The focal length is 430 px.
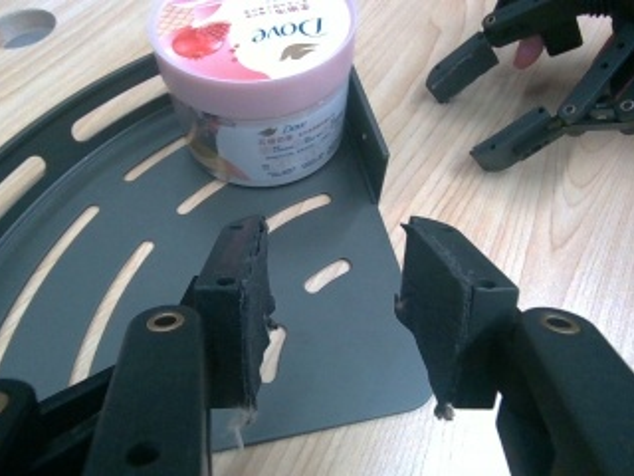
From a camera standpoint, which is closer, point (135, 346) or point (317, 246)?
point (135, 346)

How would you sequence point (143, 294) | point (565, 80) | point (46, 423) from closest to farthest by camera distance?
point (46, 423)
point (143, 294)
point (565, 80)

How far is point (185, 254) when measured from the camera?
21.1 cm

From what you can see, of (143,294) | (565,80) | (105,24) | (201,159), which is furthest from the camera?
(105,24)

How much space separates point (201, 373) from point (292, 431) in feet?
0.413

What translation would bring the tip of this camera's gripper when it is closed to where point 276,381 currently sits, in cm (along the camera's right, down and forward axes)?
(-2.2, 5.3, 6.6)

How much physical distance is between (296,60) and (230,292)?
138mm

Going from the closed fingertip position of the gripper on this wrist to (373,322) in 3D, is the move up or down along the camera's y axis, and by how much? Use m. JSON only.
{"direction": "down", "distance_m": 0.030}

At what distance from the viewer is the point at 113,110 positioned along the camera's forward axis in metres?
0.246

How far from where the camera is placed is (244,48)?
0.185m

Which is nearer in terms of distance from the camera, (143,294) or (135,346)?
(135,346)

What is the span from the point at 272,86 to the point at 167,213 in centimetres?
9.1

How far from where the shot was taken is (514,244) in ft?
0.721

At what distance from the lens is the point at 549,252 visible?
0.218 m

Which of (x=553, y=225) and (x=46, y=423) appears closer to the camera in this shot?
(x=46, y=423)

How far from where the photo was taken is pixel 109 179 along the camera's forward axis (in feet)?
0.766

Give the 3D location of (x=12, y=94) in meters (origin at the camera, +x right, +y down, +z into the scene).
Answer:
(-0.200, -0.095, 0.272)

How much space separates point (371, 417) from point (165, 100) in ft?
0.693

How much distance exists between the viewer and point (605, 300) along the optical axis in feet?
0.674

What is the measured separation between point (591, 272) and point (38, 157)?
28.2 cm

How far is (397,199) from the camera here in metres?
0.233

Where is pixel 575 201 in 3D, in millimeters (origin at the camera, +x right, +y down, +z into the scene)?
(138, -20, 236)

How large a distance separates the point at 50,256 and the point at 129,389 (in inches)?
7.45

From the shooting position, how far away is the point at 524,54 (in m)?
0.261

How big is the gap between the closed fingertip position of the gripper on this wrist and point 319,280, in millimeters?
93

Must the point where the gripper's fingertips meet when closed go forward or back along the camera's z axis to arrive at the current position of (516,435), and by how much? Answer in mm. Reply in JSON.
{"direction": "back", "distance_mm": 42}

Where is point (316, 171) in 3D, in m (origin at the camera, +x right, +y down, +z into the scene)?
(-0.001, -0.037, 0.240)
